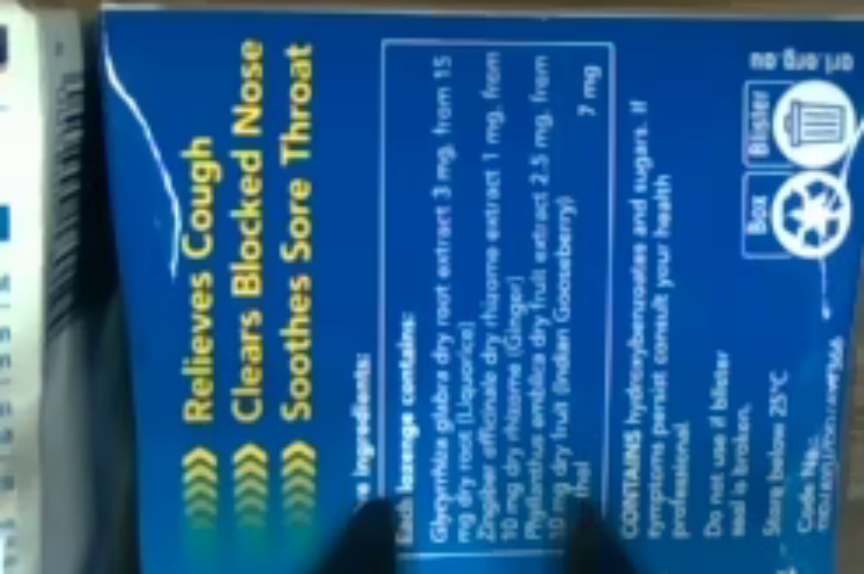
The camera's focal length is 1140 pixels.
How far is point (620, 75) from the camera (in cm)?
11.6
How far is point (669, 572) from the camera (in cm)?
12.2
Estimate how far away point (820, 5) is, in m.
0.153
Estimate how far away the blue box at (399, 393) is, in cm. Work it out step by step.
Actual size ≈ 7.4 cm
Edges: (134, 389), (841, 402)
Apparent size = √((841 - 134)² + (402 - 389)²) = 707 px
Depth = focal length × actual size / apparent size = 1140 × 7.4 / 707 = 11.9 cm
